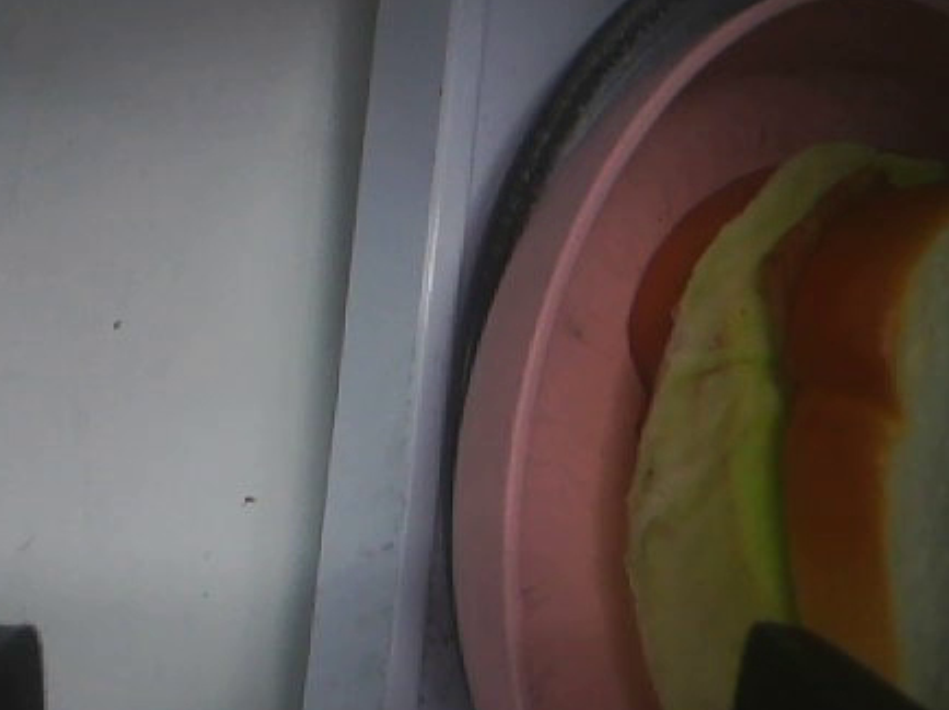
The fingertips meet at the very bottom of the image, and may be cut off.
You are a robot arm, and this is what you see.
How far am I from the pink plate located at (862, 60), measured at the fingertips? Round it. approximately 0.18 m
